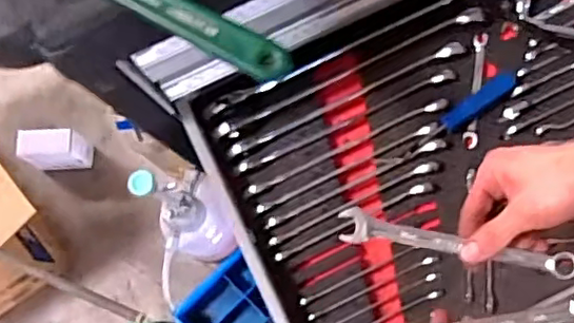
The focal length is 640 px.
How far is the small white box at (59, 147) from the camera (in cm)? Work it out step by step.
Endpoints: (15, 149), (94, 149)
Actual size ≈ 18.3 cm
Size in pixels = 94 - 15 = 79 px
Distance from the camera = focal length * actual size / size in pixels = 640 * 18.3 / 79 = 148.3 cm
